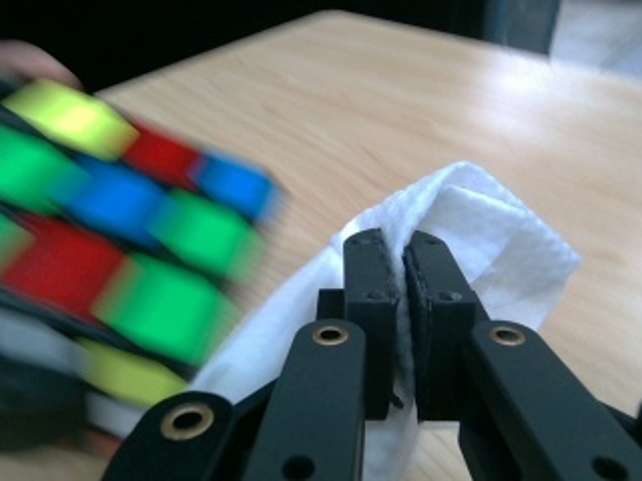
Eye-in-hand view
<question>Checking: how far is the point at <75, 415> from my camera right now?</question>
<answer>about 6.5 centimetres</answer>
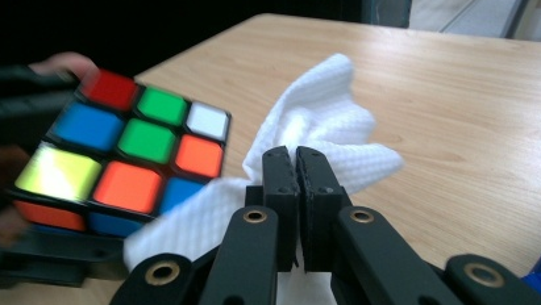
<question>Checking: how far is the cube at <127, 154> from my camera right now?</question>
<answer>about 9.9 centimetres</answer>
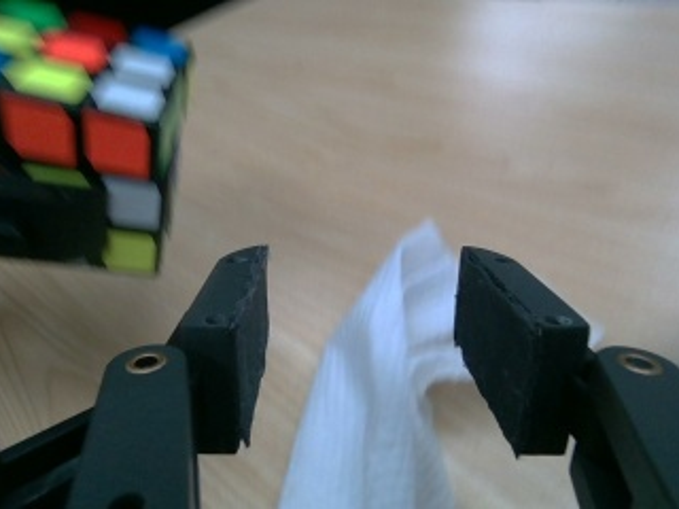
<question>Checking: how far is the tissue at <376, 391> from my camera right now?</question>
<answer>about 16.3 centimetres</answer>
